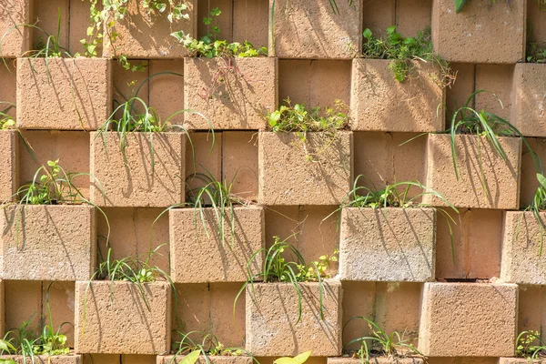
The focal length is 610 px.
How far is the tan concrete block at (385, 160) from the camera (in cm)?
289.8
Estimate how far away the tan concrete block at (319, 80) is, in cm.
288.5
